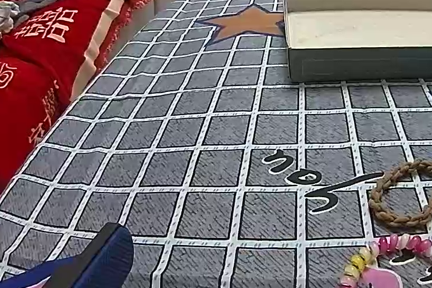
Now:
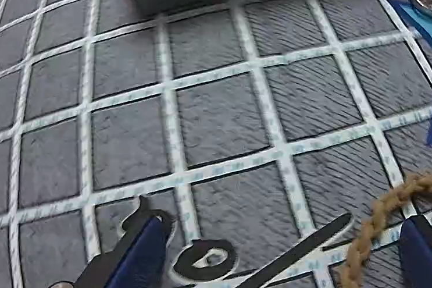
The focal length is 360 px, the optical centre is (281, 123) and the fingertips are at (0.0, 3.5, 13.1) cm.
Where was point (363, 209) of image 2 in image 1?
[390, 171]
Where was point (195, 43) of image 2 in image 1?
[319, 98]
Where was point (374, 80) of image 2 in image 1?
[410, 125]
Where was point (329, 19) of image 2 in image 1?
[393, 98]
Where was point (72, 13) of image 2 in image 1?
[249, 72]
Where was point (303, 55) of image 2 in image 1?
[374, 110]
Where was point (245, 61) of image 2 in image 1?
[344, 108]
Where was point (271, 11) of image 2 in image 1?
[362, 90]
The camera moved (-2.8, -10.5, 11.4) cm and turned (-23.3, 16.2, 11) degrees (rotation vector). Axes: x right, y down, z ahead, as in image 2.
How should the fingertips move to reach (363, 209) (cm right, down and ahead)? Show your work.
Same point in image 1: (390, 171)
Lens distortion: small
Corrected for the turn = (390, 171) rotated by (23.3, -16.2, -11) degrees = (279, 11)
Parallax in y = 11 - 209 = -198 px
Pixels from centre = 11 - 123 = -112 px
Depth = (focal length * move down - pixels from centre * move ahead) / parallax = (360 * (-10.5) - (-112) * 11.4) / (-198) = (-3780 - (-1276.8)) / (-198) = -2503.2 / (-198) = 12.6 cm
Right of the camera: about 3.0 cm
Down from the camera: about 3.1 cm
Offset = (right, down, depth) - fingertips = (3.0, 3.1, 12.6) - (0.0, 3.5, 13.1) = (3.0, -0.4, -0.5) cm
Would closing now pinch that exact spot? maybe
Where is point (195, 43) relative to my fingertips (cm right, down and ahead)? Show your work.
Same point in image 1: (319, 98)
Lens distortion: small
Corrected for the turn = (319, 98) rotated by (23.3, -16.2, -11) degrees = (192, -62)
Parallax in y = -62 - 43 = -105 px
Pixels from centre = -62 - 123 = -185 px
Depth = (focal length * move down - pixels from centre * move ahead) / parallax = (360 * (-10.5) - (-185) * 11.4) / (-105) = (-3780 - (-2109)) / (-105) = -1671 / (-105) = 15.9 cm
Right of the camera: about -3.9 cm
Down from the camera: about -3.7 cm
Offset = (right, down, depth) - fingertips = (-3.9, -3.7, 15.9) - (0.0, 3.5, 13.1) = (-3.9, -7.2, 2.8) cm
Would closing now pinch that exact spot? no
